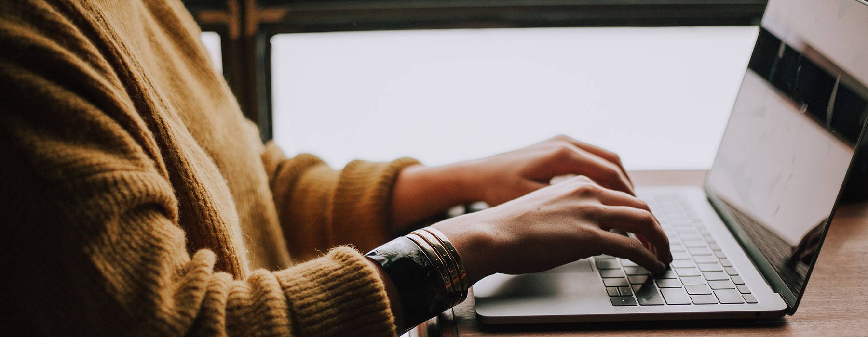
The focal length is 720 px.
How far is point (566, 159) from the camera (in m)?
0.699
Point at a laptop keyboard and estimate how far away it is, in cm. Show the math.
Position in the image: (684, 271)
Edges: (597, 267), (734, 267)
Apparent size = 734 - 597 = 137 px
Actual size ≈ 11.5 cm
Distance = focal length · actual size / apparent size = 720 · 11.5 / 137 = 60.4 cm
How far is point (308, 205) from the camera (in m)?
0.760
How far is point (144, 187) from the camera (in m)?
0.462
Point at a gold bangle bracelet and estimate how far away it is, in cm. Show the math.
Position in the image: (446, 262)
Edges: (423, 228), (463, 300)
Apparent size = √((463 - 423)² + (300 - 228)²) = 82 px
Actual size ≈ 6.2 cm
Distance = focal length · actual size / apparent size = 720 · 6.2 / 82 = 54.4 cm
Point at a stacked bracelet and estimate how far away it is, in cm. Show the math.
Position in the image: (424, 273)
Edges: (399, 237), (447, 308)
Apparent size = √((447 - 399)² + (308 - 237)²) = 86 px
Actual size ≈ 6.5 cm
Distance = focal length · actual size / apparent size = 720 · 6.5 / 86 = 54.4 cm
